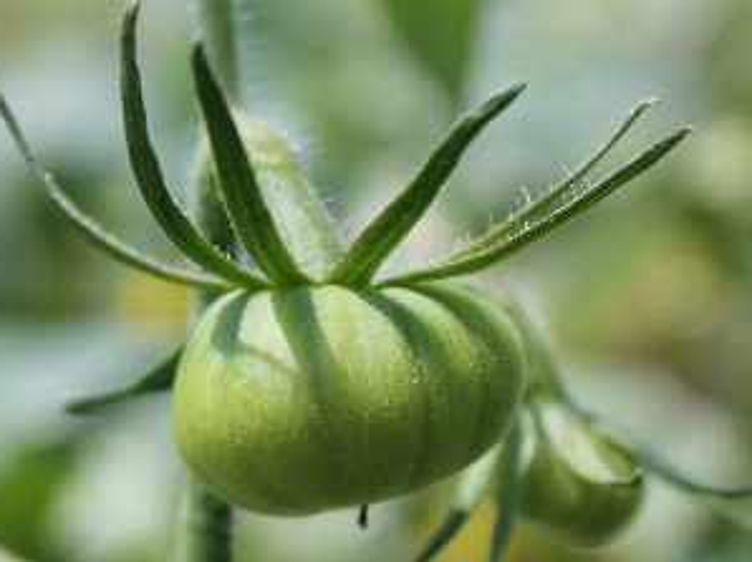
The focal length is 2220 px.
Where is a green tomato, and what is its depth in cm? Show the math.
Location: (344, 391)
Edges: (172, 417), (523, 364)
Span in the image = √((523 - 172)² + (417 - 364)²) = 355 px
True span ≈ 3.0 cm
Depth = focal length · true span / span in the image = 2220 · 3.0 / 355 = 18.8 cm
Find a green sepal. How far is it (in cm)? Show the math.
Location: (546, 220)
Edges: (382, 286), (692, 129)
Span in the image = √((692 - 382)² + (286 - 129)²) = 347 px
True span ≈ 3.0 cm
Depth = focal length · true span / span in the image = 2220 · 3.0 / 347 = 19.2 cm
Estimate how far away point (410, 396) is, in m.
0.188
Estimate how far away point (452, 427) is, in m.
0.190
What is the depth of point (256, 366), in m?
0.189
